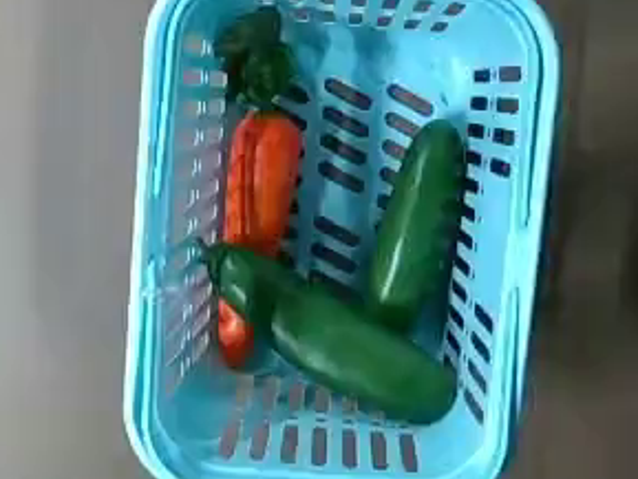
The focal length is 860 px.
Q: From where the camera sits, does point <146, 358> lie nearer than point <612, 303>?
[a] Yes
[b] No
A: [a] Yes
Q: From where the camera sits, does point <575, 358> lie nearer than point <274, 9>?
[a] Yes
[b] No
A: [b] No
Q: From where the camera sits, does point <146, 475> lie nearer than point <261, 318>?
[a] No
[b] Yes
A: [a] No
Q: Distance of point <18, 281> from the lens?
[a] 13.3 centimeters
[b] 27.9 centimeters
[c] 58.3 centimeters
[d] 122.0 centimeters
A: [c] 58.3 centimeters
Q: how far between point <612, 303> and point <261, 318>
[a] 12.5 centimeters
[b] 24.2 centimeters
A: [b] 24.2 centimeters
